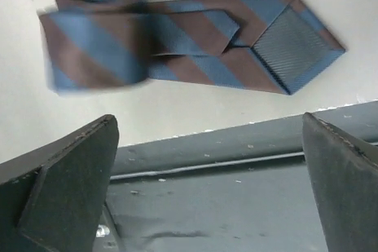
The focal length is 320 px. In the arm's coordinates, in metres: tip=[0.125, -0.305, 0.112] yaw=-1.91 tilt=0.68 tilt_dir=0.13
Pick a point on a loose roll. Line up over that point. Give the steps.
Loose roll: at (95, 51)
Where the gripper would land: (254, 72)
Offset right in the picture ≈ -0.095 m
Offset up in the picture ≈ 0.020 m
Picture right, in the arm's axes = (cos(yaw), sin(yaw)) = (cos(-1.91), sin(-1.91)) = (-0.333, -0.943)
Picture up, in the arm's axes = (-sin(yaw), cos(yaw)) = (0.943, -0.333)
Move = offset right · picture right + offset up · picture up = -0.095 · (-0.333, -0.943) + 0.020 · (0.943, -0.333) = (0.050, 0.083) m
Goal = tip + move = (0.125, -0.305) + (0.050, 0.083) = (0.175, -0.222) m
Distance to move = √(0.050² + 0.083²) = 0.097 m
Lined up before moving (within 0.02 m)? 0.097 ≥ 0.02, so no
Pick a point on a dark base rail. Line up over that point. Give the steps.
Dark base rail: at (267, 153)
Where the gripper would land: (254, 72)
Offset right in the picture ≈ 0.010 m
Offset up in the picture ≈ -0.074 m
Picture right, in the arm's axes = (cos(yaw), sin(yaw)) = (cos(-1.91), sin(-1.91)) = (-0.333, -0.943)
Picture up, in the arm's axes = (-sin(yaw), cos(yaw)) = (0.943, -0.333)
Move = offset right · picture right + offset up · picture up = 0.010 · (-0.333, -0.943) + (-0.074) · (0.943, -0.333) = (-0.073, 0.015) m
Goal = tip + move = (0.125, -0.305) + (-0.073, 0.015) = (0.052, -0.290) m
Distance to move = √((-0.073)² + 0.015²) = 0.075 m
Lined up before moving (within 0.02 m)? 0.075 ≥ 0.02, so no
